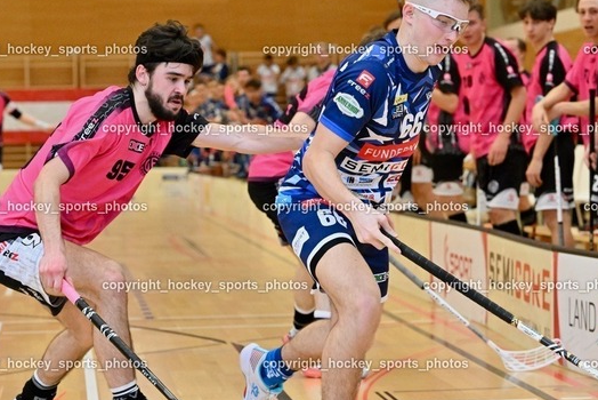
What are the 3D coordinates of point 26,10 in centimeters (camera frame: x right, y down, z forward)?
(-660, -458, 2742)

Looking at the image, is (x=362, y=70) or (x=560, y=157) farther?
(x=560, y=157)

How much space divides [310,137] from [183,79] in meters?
0.64

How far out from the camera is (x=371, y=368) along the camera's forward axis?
22.2 ft

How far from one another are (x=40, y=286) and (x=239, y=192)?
13383mm

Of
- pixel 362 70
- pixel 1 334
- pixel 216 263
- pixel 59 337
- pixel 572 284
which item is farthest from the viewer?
pixel 216 263

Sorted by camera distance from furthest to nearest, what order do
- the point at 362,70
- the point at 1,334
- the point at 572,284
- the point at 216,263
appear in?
the point at 216,263
the point at 1,334
the point at 572,284
the point at 362,70

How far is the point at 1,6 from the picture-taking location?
27438 mm

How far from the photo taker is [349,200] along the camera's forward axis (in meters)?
4.23

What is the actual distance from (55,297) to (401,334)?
365 cm

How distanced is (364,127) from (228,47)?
23665 millimetres

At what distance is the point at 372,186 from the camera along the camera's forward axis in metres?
4.68

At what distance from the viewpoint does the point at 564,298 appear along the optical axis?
22.2 ft

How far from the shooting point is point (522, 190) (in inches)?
391

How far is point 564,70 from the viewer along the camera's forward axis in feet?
28.7

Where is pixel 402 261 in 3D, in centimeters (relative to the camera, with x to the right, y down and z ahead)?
(88, 52, 966)

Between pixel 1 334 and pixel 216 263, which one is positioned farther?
pixel 216 263

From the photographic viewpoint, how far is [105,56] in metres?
28.0

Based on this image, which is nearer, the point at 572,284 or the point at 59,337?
the point at 59,337

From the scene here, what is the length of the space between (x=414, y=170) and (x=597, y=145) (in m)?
3.95

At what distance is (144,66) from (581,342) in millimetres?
3158

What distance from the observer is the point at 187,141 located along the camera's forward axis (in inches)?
206

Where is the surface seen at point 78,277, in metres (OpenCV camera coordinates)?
(-0.93, 0.33, 4.79)
